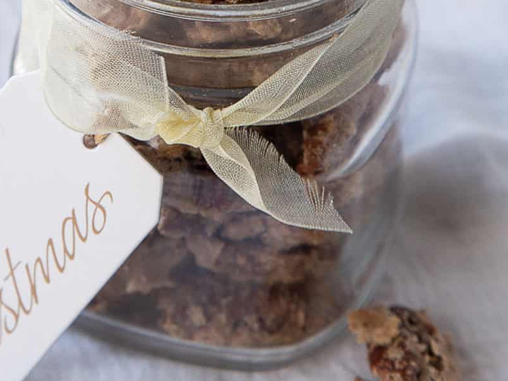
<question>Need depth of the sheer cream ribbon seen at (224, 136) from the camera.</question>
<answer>Looks like 0.373m.</answer>
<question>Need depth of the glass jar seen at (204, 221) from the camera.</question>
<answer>Looks like 0.390m.</answer>
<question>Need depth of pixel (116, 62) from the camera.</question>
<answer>Looks like 0.376m.</answer>
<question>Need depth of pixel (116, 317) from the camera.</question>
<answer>Looks like 0.418m.</answer>
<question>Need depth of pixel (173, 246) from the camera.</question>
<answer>Looks like 0.395m.</answer>
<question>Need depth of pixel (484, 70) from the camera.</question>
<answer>Looks like 0.495m.</answer>
